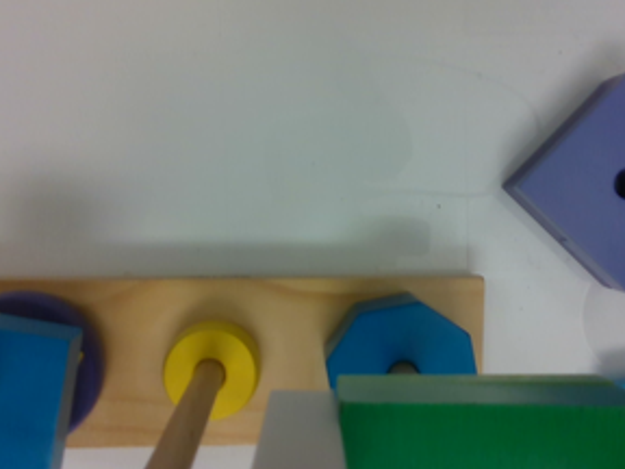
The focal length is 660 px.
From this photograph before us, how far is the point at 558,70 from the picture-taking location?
1.162ft

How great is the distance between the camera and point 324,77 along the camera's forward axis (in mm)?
352

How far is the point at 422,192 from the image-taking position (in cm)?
35.7

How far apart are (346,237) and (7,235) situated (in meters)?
0.178

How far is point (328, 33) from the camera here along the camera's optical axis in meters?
0.351

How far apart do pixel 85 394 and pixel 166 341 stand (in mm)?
44

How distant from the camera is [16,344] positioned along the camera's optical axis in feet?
0.914

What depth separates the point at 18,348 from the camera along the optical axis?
0.915 feet

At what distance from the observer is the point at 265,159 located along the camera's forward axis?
0.354 m

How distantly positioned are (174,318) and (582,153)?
0.221 metres

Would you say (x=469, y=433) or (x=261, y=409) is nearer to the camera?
(x=469, y=433)

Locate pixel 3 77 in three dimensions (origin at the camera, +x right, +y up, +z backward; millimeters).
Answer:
(-160, 81, -350)

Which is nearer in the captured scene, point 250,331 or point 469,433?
point 469,433

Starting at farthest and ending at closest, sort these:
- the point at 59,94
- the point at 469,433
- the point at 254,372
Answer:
the point at 59,94, the point at 254,372, the point at 469,433

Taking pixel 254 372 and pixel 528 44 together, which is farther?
pixel 528 44

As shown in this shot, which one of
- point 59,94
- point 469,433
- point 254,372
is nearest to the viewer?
point 469,433

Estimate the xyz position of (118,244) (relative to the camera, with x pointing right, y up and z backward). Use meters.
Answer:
(-0.103, -0.005, -0.355)

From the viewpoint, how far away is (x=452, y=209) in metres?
0.358

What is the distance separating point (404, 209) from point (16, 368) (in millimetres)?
201

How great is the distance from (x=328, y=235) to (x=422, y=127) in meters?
0.076

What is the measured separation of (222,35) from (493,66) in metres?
0.144

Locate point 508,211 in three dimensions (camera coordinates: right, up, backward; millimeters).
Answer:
(106, 12, -359)

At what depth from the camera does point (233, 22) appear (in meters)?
0.350
